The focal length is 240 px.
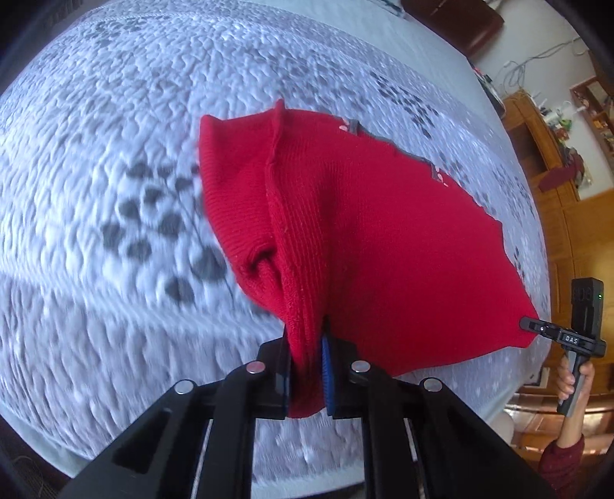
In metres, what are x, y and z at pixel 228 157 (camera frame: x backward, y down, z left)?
(-0.148, -0.073, 0.055)

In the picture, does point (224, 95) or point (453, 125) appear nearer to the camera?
point (224, 95)

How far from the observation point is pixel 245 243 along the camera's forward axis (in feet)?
0.40

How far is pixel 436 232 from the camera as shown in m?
0.19

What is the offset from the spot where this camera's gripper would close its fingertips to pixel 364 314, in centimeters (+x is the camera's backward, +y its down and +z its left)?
(-1.5, -0.1, -3.7)

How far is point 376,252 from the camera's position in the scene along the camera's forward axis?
16.2 cm

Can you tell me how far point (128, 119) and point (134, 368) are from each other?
0.23m

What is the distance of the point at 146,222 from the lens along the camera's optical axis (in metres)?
0.15

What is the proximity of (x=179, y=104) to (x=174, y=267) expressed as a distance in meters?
0.18

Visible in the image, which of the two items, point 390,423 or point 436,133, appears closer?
point 390,423

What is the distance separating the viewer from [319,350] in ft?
0.32

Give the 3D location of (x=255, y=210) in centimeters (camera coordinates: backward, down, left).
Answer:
(-12.9, -2.9, 2.8)

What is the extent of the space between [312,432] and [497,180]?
0.67 m

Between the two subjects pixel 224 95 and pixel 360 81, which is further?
pixel 360 81

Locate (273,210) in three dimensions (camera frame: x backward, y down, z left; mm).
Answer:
(-127, -28, 18)

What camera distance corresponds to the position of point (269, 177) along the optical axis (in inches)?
5.40

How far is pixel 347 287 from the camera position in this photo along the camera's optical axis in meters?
0.14

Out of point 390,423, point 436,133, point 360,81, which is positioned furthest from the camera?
point 436,133

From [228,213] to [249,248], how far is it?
0.03 meters

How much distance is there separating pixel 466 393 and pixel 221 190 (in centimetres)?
40.1

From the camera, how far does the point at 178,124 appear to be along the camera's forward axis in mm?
178

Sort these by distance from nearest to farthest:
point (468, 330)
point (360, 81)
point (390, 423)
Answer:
point (390, 423), point (468, 330), point (360, 81)

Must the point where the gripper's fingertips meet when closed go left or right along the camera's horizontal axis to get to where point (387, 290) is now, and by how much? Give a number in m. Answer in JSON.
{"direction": "right", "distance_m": 0.057}

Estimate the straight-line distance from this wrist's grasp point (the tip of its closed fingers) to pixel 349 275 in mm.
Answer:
42

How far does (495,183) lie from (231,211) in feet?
2.03

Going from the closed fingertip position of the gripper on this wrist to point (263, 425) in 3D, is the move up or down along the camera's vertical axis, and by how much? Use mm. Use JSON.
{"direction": "down", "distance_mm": 93}

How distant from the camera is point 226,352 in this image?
0.15 meters
